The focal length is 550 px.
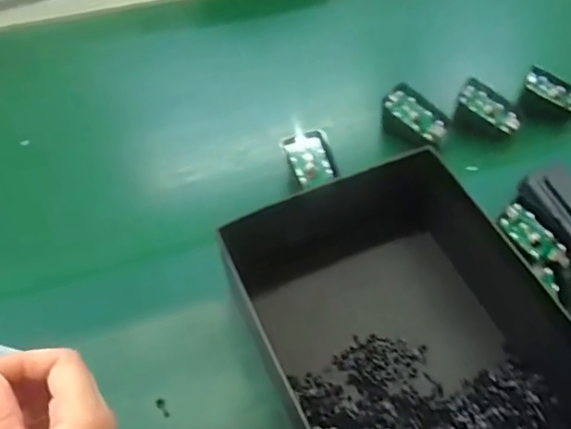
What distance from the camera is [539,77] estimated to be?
0.55m

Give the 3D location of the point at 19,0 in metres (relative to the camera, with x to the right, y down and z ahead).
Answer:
(-0.311, -0.251, 0.678)

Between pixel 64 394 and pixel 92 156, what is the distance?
1.180 ft

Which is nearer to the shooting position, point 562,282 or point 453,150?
point 562,282

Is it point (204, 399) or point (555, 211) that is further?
point (555, 211)

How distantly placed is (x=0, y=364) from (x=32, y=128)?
0.36 meters

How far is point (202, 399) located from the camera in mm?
406

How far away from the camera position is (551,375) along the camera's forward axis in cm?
38.1

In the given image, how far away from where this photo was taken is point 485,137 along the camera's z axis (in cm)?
55.2

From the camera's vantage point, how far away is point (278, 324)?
44.5cm

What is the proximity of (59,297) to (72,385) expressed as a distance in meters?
0.20

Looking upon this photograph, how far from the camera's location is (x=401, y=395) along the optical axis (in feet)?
1.29

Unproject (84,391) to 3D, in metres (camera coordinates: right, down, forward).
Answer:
(-0.101, 0.090, 0.282)

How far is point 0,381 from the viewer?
0.28 m

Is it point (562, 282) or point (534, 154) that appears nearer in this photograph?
point (562, 282)

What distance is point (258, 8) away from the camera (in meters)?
0.70

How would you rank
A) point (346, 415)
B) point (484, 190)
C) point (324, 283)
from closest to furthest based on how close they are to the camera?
point (346, 415) < point (324, 283) < point (484, 190)

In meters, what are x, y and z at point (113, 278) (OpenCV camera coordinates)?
(-0.147, 0.055, 0.480)

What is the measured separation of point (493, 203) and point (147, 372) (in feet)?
1.10

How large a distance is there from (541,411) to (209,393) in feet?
0.78

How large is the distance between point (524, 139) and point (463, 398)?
288 millimetres

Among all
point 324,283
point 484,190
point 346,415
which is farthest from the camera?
point 484,190

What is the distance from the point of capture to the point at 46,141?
583 millimetres
